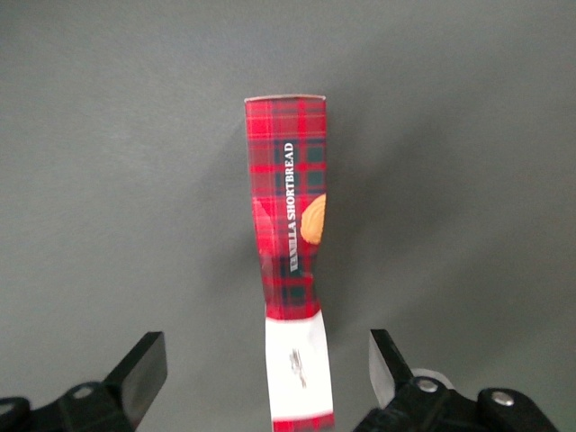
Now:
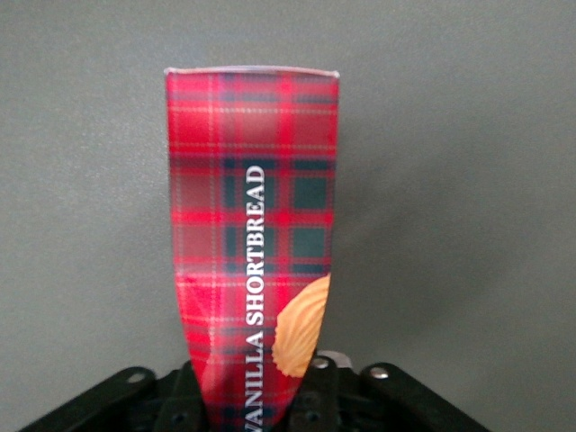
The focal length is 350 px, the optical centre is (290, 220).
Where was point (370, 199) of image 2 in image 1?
[341, 158]
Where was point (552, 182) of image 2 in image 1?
[465, 138]
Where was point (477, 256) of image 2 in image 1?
[417, 192]
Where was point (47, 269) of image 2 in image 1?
[132, 218]
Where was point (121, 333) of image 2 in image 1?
[183, 257]
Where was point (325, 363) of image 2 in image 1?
on the gripper
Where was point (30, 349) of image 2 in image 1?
[125, 271]
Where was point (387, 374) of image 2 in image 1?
on the gripper
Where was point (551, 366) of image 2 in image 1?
[472, 265]
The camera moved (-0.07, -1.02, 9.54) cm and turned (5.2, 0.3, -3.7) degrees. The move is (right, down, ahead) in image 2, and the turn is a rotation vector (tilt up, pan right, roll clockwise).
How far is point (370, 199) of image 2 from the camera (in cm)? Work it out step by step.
Match in image 1: (341, 158)
Lens distortion: small
Without the rotation = (341, 158) rotated by (-5.2, -0.3, 3.7) degrees = (341, 194)
Shift in x = 341 - 370 = -29 px
Pixels from centre = 341 - 290 = 51 px
Depth = (focal length * move right - pixels from centre * move ahead) / shift = (350 * (-0.07) - 51 * 9.54) / (-29) = (-24.5 - 486.54) / (-29) = -511.04 / (-29) = 17.6 cm
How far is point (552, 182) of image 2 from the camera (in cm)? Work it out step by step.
Match in image 1: (465, 138)
Lens distortion: small
Without the rotation = (465, 138) rotated by (-5.2, -0.3, 3.7) degrees = (464, 182)
Shift in x = 464 - 552 = -88 px
Pixels from centre = 464 - 290 = 174 px
Depth = (focal length * move right - pixels from centre * move ahead) / shift = (350 * (-0.07) - 174 * 9.54) / (-88) = (-24.5 - 1659.96) / (-88) = -1684.46 / (-88) = 19.1 cm
